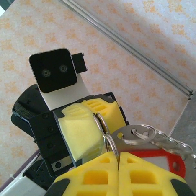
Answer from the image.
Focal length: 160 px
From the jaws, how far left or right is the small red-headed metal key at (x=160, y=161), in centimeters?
right 2.7
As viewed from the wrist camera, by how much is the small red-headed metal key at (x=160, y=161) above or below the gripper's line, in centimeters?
down 1.4
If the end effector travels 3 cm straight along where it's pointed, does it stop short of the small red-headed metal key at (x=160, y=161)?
No.
